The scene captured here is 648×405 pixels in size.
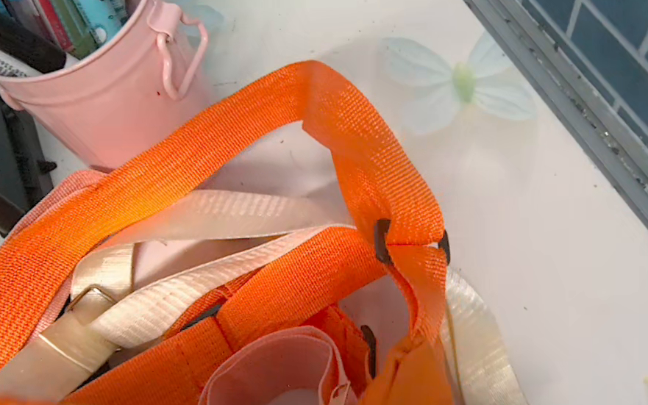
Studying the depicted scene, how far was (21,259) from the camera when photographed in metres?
0.250

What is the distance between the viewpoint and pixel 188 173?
9.36 inches

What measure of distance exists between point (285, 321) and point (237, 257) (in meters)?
0.038

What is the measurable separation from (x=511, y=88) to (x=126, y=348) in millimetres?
283

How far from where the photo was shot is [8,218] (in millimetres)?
299

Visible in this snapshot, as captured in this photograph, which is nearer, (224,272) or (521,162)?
(224,272)

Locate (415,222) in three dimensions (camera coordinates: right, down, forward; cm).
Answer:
(3.6, 0.8, 18.8)

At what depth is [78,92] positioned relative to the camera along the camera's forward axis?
0.814 feet

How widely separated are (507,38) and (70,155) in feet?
1.055

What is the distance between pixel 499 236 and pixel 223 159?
165 millimetres

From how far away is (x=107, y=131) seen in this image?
0.891ft

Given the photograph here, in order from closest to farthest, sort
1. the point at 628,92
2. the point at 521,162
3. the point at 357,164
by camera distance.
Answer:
1. the point at 357,164
2. the point at 521,162
3. the point at 628,92

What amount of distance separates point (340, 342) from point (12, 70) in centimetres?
19.4

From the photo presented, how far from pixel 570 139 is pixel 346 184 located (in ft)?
0.599

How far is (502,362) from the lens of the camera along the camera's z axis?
238mm

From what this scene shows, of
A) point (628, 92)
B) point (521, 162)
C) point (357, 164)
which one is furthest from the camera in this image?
point (628, 92)

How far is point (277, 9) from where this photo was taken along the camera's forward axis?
1.321 feet

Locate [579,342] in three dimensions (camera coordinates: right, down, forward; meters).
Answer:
(0.139, 0.071, 0.255)

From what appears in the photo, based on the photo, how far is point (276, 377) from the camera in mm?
248

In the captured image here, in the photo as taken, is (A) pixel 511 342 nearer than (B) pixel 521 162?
Yes

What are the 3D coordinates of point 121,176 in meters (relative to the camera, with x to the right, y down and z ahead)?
(-0.092, -0.010, 0.239)

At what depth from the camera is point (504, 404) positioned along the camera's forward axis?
0.754 feet

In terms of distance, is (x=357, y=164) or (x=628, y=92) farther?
(x=628, y=92)
